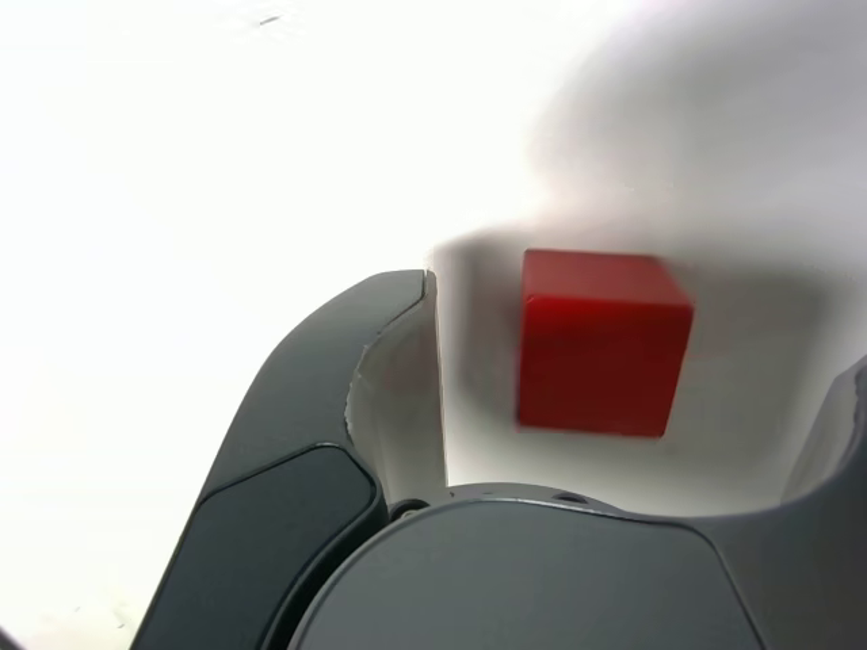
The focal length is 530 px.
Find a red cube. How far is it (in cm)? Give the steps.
Location: (602, 341)
Opposite edges: (520, 339), (685, 349)
Apparent size = √((685 − 520)² + (349 − 339)²) = 165 px
True size ≈ 3.9 cm
Depth = focal length × true size ÷ apparent size = 530 × 3.9 ÷ 165 = 12.5 cm
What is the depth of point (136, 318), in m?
0.203
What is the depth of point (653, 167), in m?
0.149
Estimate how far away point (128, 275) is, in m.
0.195
